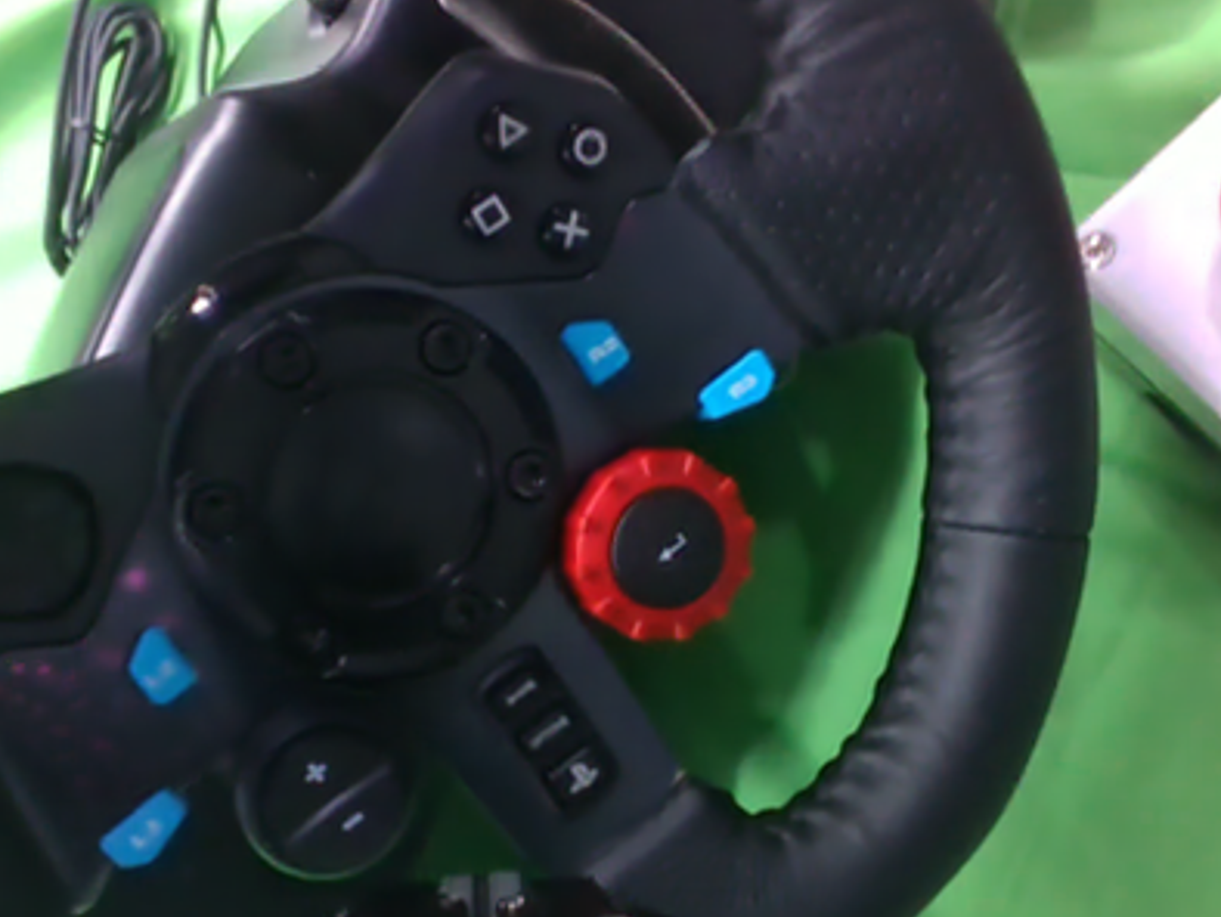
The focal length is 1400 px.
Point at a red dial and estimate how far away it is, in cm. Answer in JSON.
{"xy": [658, 525], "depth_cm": 25.8}
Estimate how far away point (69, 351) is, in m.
0.317
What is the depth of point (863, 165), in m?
0.247
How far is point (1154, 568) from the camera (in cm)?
33.6
